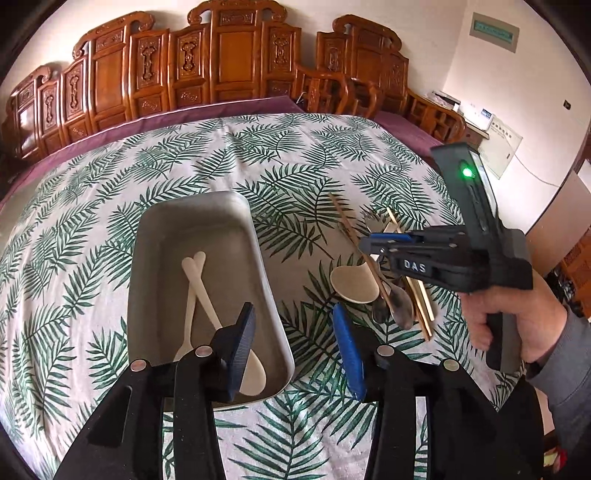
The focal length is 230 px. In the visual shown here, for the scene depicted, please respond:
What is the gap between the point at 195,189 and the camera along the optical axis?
0.318 metres

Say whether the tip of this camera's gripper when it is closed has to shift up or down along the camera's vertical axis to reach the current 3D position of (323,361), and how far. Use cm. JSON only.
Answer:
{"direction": "down", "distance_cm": 6.8}

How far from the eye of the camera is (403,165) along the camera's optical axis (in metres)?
0.472

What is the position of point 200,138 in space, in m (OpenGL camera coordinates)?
(-0.212, 0.253, -0.431)

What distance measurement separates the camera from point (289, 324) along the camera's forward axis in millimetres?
213

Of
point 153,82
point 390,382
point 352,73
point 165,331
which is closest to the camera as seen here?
point 390,382

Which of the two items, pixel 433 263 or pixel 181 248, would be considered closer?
pixel 433 263

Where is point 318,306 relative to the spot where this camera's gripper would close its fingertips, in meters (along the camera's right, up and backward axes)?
(0.024, -0.022, -0.099)

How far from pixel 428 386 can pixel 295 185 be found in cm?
33.0

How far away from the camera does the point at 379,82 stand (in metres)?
1.103

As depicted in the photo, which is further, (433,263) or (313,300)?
(313,300)

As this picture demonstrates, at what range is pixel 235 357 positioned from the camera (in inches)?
3.14

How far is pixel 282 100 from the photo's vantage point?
3.229ft

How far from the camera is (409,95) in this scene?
1.150 metres

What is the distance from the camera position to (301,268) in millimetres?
255

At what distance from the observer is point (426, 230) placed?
0.707 feet

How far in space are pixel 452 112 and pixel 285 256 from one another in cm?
138.2

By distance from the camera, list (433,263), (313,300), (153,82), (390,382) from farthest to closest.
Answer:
1. (153,82)
2. (313,300)
3. (433,263)
4. (390,382)

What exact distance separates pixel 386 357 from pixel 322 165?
38.5 centimetres

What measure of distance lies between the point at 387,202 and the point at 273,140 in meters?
0.273

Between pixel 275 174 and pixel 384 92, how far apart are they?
137.5 centimetres

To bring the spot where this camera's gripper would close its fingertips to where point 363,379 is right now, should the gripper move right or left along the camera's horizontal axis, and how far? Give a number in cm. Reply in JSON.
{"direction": "right", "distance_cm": 2.4}

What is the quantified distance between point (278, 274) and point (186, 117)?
0.937 meters

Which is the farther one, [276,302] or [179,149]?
[179,149]

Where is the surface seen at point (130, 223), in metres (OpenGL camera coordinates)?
(-0.235, 0.040, -0.262)

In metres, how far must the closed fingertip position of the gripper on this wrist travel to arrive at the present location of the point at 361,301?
0.102

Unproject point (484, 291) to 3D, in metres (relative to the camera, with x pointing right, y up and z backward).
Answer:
(0.143, -0.030, -0.125)
